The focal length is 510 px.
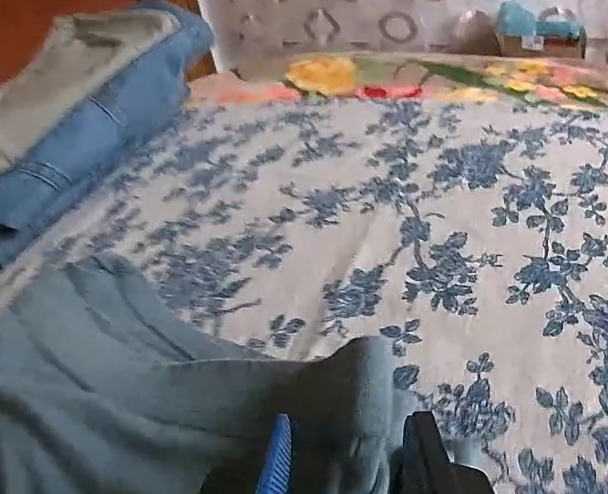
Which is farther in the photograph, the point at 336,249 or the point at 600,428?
the point at 336,249

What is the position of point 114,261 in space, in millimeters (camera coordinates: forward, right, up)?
(254, -99, -6)

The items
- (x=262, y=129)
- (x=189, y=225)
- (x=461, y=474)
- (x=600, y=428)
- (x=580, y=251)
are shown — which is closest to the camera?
(x=461, y=474)

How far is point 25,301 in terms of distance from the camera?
0.204 metres

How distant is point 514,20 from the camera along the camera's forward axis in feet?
5.366

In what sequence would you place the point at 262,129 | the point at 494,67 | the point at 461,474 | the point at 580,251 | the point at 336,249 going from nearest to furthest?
the point at 461,474, the point at 580,251, the point at 336,249, the point at 262,129, the point at 494,67

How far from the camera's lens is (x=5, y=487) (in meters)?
0.150

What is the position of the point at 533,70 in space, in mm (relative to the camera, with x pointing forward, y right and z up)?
(1121, 554, 452)

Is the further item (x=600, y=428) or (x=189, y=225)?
(x=189, y=225)

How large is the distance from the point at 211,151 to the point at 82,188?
0.355ft

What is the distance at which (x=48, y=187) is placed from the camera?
330 mm

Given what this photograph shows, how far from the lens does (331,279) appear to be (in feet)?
0.822

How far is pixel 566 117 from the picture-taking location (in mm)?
350

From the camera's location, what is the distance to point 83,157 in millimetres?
350

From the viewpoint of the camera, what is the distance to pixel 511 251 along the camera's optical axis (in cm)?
24.1

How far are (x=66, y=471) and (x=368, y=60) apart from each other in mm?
1309

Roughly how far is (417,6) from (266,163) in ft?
5.825

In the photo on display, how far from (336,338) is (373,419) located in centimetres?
8.2

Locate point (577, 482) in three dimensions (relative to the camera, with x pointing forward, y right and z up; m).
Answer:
(0.140, 0.091, -0.078)

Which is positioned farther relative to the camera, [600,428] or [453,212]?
[453,212]

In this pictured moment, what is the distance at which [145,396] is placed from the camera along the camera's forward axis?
18.0 centimetres

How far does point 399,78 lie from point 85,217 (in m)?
0.974

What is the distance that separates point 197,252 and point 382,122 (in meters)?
0.184
